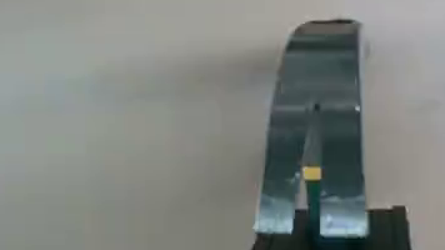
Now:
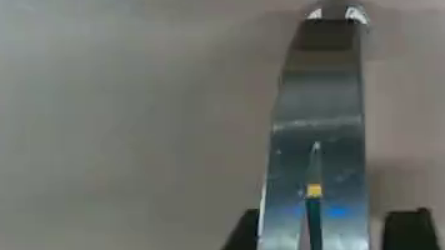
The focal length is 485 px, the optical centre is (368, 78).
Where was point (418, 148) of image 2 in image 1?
[105, 182]
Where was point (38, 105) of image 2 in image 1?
out of view
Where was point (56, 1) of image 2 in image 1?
out of view
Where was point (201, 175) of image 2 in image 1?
out of view
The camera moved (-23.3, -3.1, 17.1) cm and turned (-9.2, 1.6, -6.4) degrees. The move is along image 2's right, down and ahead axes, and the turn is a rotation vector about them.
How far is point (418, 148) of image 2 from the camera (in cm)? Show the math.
In image 1: (105, 182)
Lens distortion: small
Without the rotation = (105, 182) rotated by (9.2, -1.6, 6.4) degrees = (86, 73)
Shift in x = 86 - 418 = -332 px
Pixels from centre = 86 - 368 = -282 px
Depth = (focal length * move right - pixels from centre * move ahead) / shift = (485 * (-23.3) - (-282) * 17.1) / (-332) = (-11300.5 - (-4822.2)) / (-332) = -6478.3 / (-332) = 19.5 cm
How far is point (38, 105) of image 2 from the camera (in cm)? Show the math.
In image 1: out of view, so can't triangulate
Estimated depth: about 18.6 cm
